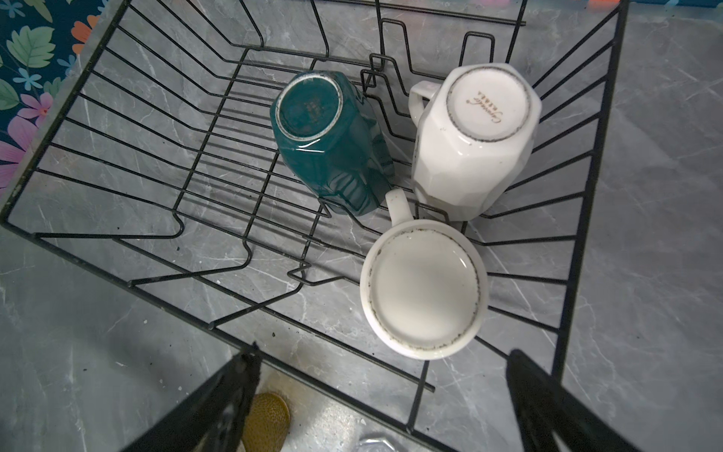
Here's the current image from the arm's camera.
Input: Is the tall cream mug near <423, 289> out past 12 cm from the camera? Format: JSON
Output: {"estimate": true}
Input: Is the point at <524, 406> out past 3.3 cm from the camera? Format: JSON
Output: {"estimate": true}
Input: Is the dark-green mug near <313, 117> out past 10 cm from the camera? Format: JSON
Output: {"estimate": true}
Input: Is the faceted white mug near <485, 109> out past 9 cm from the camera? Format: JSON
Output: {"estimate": true}
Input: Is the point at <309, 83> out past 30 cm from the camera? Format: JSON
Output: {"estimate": false}
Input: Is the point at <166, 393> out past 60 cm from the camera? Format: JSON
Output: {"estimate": false}
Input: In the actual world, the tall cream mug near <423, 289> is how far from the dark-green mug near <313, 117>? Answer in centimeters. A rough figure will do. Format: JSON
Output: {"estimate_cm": 12}
